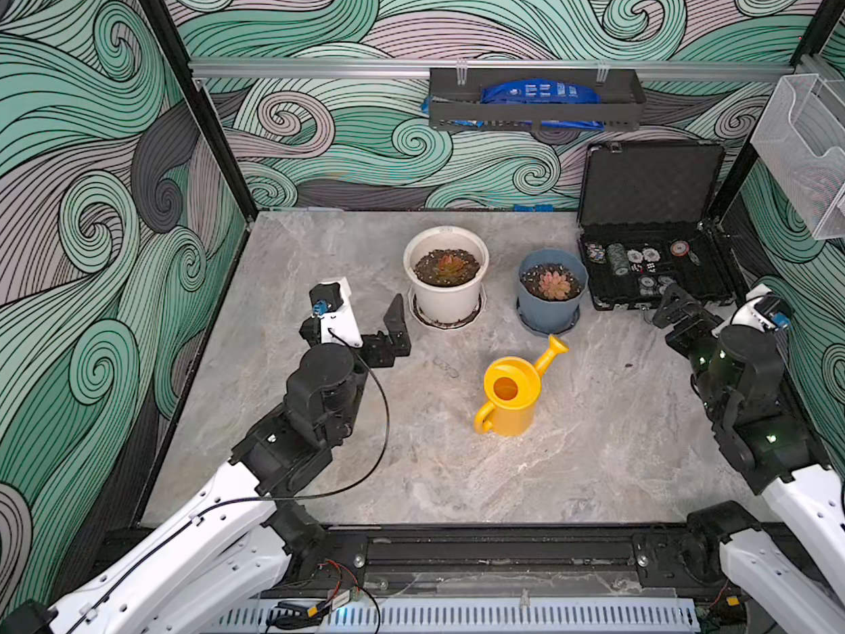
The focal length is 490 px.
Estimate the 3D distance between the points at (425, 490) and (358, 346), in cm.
34.2
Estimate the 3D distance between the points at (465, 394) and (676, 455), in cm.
38.6
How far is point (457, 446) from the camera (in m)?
0.86
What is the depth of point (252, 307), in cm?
104.6
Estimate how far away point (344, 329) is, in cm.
60.6
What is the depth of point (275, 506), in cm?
51.7
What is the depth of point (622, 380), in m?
0.94
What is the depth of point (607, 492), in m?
0.82
